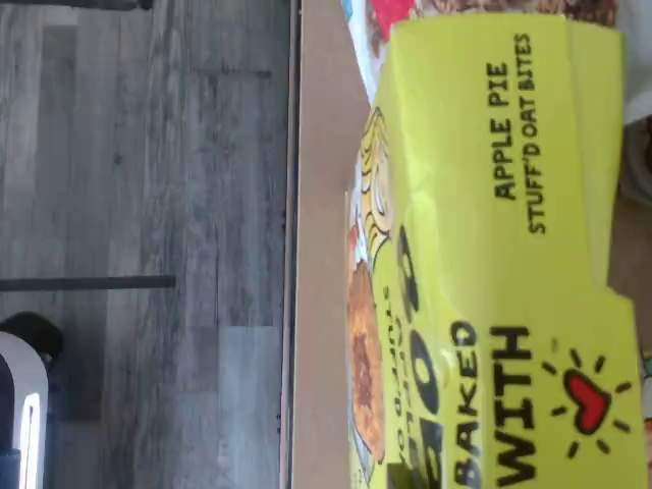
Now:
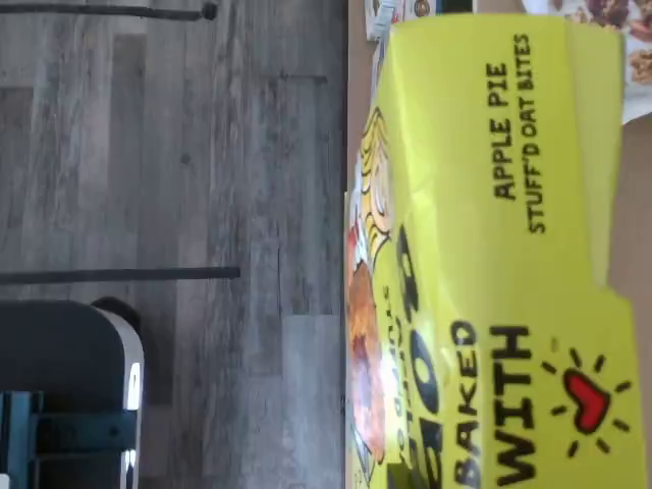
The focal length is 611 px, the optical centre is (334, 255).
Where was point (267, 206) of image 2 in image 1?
[205, 210]
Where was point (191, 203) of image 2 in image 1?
[123, 207]
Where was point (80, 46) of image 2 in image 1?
[8, 39]
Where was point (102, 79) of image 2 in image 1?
[30, 74]
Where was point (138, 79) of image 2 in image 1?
[68, 74]
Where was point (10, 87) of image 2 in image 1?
out of view
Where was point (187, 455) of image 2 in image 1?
[117, 474]
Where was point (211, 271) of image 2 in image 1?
[144, 280]
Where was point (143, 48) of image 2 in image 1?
[74, 40]
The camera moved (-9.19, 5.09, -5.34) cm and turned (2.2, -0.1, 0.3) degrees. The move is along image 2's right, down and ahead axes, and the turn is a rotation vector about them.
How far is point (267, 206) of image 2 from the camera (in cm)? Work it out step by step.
Same point in image 1: (205, 210)
Lens distortion: small
With the camera's turn undone = (205, 210) rotated by (-2.2, 0.1, -0.3) degrees = (206, 234)
Disparity in x = 206 - 267 = -61 px
Pixels from centre = 206 - 334 = -128 px
Depth = (focal length * move right - pixels from centre * move ahead) / disparity = (611 * (-9.19) - (-128) * (-5.34)) / (-61) = (-5615.09 - 683.52) / (-61) = -6298.61 / (-61) = 103.3 cm
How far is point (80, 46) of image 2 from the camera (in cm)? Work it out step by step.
Same point in image 1: (8, 39)
Lens distortion: small
With the camera's turn undone = (8, 39) rotated by (-2.2, 0.1, -0.3) degrees = (12, 67)
Disparity in x = 12 - 80 = -68 px
Pixels from centre = 12 - 334 = -322 px
Depth = (focal length * move right - pixels from centre * move ahead) / disparity = (611 * (-9.19) - (-322) * (-5.34)) / (-68) = (-5615.09 - 1719.48) / (-68) = -7334.57 / (-68) = 107.9 cm
